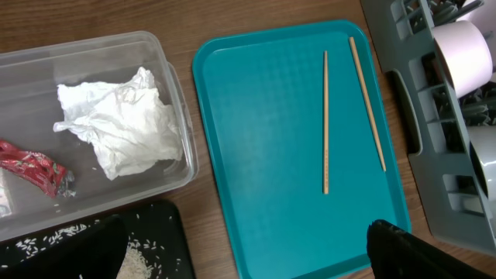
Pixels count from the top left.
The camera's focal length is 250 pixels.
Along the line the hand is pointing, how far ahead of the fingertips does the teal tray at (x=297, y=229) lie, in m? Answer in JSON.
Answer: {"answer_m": 0.233}
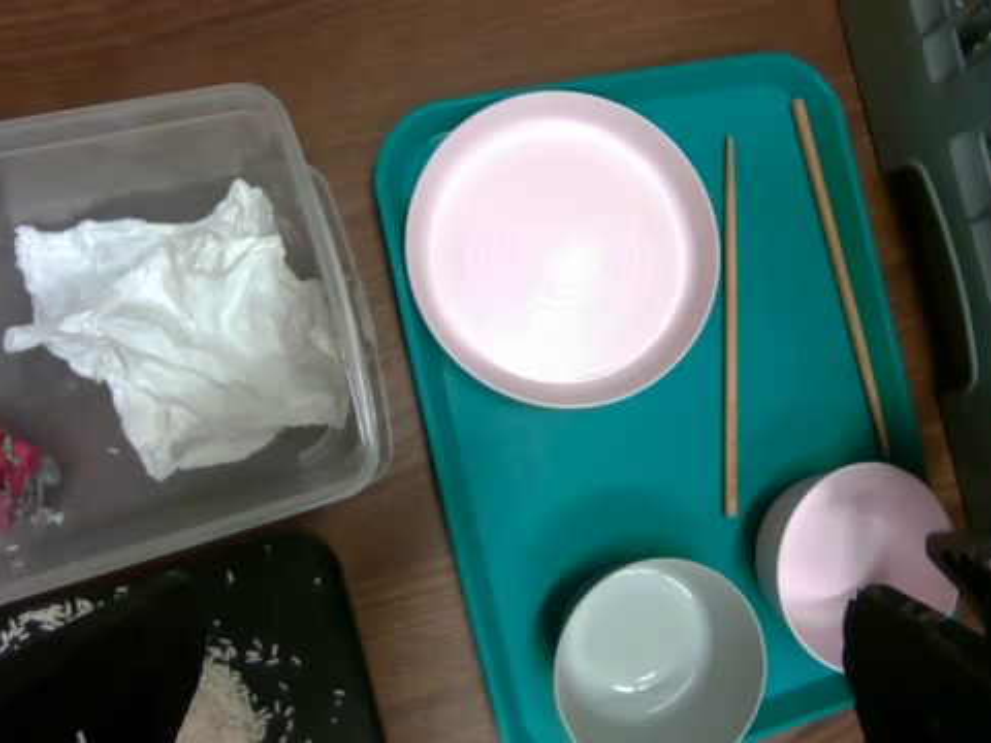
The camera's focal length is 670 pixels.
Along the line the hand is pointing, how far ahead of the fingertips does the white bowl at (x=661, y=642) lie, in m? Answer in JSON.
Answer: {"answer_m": 0.219}
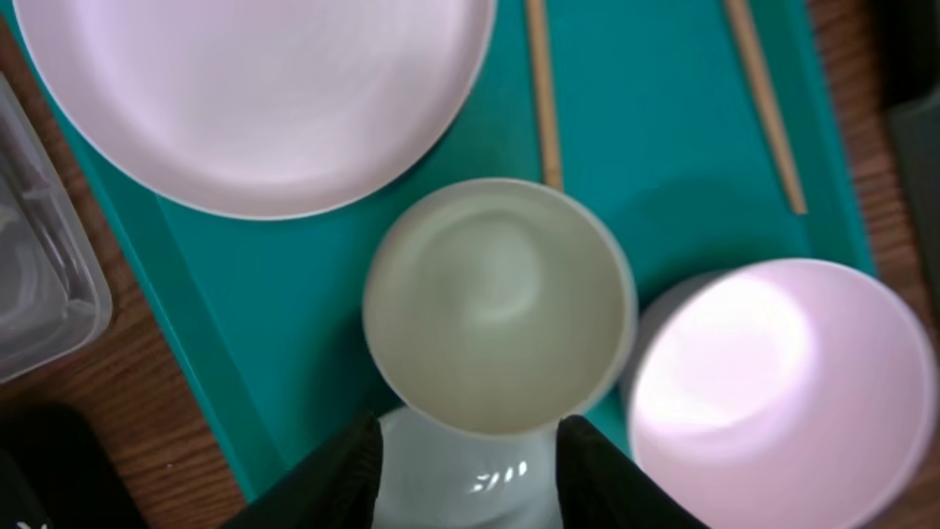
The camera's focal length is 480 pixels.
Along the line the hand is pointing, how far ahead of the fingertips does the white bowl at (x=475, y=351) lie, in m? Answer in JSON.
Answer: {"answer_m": 0.049}
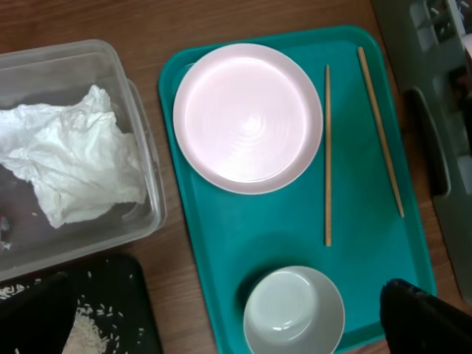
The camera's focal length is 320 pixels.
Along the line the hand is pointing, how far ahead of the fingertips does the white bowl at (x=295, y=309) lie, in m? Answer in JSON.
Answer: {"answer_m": 0.217}
